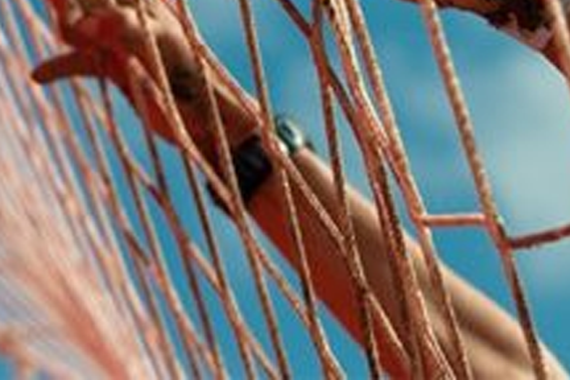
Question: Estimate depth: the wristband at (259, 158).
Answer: 85.3 inches.

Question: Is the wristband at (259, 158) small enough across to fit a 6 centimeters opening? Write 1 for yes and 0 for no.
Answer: 1

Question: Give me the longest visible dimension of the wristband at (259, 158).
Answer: 3.2 inches.

